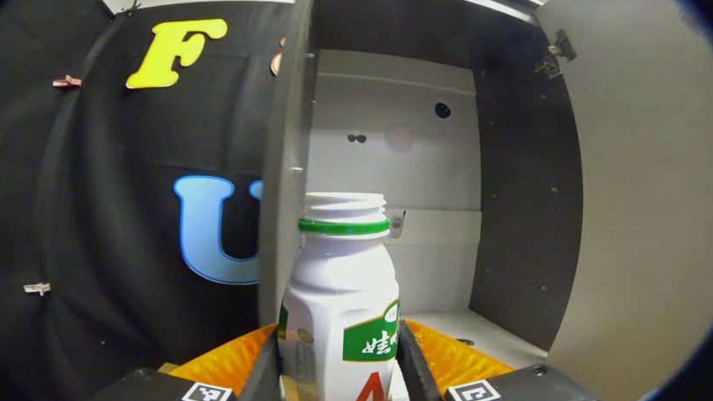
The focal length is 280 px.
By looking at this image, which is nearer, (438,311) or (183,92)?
(438,311)

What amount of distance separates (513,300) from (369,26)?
57.3 cm

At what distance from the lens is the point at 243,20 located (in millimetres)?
621

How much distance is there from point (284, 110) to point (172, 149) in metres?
0.53

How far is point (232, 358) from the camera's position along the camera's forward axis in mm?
93

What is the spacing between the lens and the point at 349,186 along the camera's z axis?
48.0 cm

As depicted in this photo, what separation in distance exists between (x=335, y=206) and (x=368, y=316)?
0.05 meters

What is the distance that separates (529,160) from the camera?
367 millimetres

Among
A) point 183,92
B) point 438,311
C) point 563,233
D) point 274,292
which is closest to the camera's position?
point 274,292

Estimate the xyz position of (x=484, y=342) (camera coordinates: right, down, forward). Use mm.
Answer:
(197, 245, 335)

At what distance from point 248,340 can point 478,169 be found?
0.53 metres

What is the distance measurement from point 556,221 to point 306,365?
0.36m

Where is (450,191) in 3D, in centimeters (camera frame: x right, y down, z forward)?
(18.0, -2.0, 50.5)

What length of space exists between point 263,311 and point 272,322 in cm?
1.2

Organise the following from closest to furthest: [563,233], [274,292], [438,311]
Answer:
[274,292]
[563,233]
[438,311]

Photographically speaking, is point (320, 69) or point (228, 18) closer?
point (320, 69)

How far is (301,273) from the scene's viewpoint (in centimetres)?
10.6

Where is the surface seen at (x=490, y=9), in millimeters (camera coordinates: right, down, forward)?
(212, -326, 283)

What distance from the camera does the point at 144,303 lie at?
19.96 inches

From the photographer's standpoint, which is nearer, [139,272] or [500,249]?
[500,249]

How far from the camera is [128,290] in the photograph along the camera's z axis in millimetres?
496

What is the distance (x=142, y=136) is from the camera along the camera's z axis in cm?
53.1

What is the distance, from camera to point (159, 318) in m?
0.52
